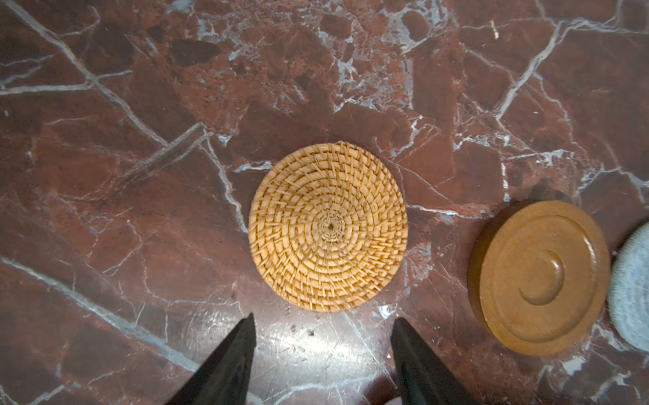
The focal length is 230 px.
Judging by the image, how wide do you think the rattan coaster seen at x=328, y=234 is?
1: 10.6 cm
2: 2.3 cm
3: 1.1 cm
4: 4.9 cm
1

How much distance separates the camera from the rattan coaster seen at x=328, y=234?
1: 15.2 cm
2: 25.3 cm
1

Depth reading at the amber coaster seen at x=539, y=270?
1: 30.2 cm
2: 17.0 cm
2

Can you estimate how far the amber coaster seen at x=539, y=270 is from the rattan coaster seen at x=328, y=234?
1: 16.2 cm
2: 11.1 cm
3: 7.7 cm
1

